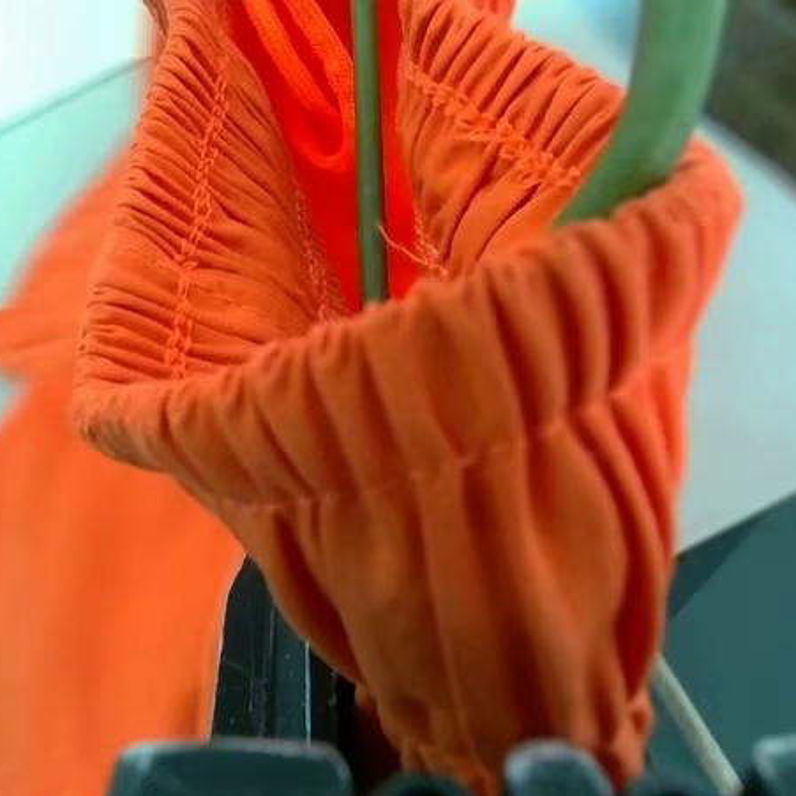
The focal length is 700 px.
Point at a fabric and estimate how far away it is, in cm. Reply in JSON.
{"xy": [442, 466], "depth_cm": 6.6}
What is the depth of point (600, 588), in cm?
6.7
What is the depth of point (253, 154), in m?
0.136
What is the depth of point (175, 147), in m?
0.124
